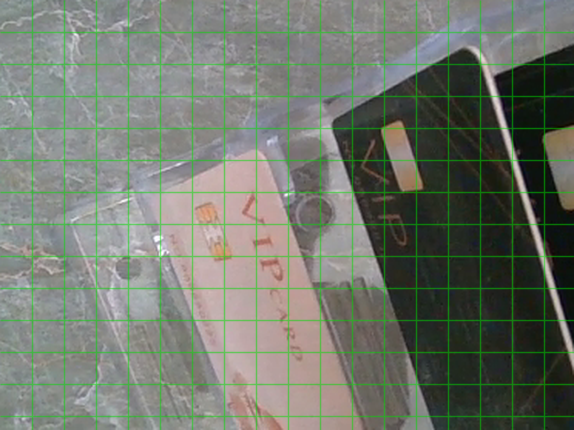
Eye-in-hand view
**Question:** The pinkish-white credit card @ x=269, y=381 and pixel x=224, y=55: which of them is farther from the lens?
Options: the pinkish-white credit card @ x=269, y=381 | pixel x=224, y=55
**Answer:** pixel x=224, y=55

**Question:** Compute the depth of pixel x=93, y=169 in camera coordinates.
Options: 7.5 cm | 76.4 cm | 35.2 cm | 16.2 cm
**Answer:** 16.2 cm

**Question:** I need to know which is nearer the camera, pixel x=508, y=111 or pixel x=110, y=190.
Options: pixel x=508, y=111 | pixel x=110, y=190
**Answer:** pixel x=508, y=111

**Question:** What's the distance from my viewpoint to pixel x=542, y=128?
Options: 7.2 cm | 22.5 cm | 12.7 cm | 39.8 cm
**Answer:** 7.2 cm

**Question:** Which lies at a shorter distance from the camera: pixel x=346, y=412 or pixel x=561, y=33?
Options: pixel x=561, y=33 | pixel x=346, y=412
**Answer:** pixel x=346, y=412

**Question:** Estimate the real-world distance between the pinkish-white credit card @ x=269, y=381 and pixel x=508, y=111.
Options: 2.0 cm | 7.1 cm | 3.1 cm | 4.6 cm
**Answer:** 7.1 cm

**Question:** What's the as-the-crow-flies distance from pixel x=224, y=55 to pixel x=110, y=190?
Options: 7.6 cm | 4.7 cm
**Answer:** 4.7 cm

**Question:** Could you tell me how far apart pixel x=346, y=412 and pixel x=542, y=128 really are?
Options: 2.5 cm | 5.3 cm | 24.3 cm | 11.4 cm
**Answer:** 5.3 cm

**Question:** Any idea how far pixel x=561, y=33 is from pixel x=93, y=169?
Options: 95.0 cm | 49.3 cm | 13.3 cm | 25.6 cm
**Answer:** 13.3 cm

